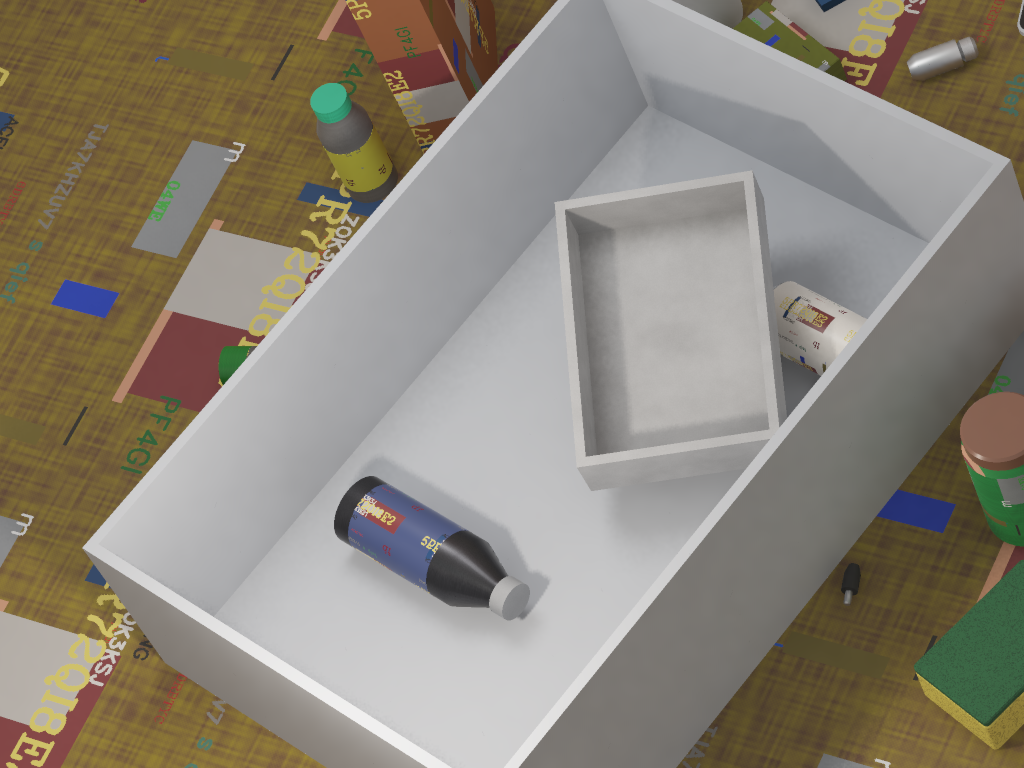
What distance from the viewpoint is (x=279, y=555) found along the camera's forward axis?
303.0 centimetres

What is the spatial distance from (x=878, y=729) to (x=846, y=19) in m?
0.644

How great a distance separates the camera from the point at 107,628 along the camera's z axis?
9.982ft

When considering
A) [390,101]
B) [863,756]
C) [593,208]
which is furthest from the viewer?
[390,101]

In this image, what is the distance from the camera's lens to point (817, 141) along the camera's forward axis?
3.005 m

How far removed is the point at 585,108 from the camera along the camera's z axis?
10.190ft

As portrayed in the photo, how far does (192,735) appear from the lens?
2966mm

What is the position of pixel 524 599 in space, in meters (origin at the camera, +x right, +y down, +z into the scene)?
(0.009, 0.158, 2.918)

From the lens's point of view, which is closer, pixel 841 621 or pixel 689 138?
pixel 841 621

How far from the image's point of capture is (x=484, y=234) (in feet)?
10.086

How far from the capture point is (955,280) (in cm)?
284.1

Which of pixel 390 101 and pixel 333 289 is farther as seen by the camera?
pixel 390 101

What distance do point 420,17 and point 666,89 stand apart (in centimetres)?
22.1

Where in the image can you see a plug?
(942, 58)

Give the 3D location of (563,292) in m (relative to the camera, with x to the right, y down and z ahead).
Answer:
(0.038, -0.068, 2.947)

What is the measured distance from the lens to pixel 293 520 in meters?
3.042

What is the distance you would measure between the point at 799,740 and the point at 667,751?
3.69 inches

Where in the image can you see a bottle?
(353, 144)

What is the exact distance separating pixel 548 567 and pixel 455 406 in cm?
17.5
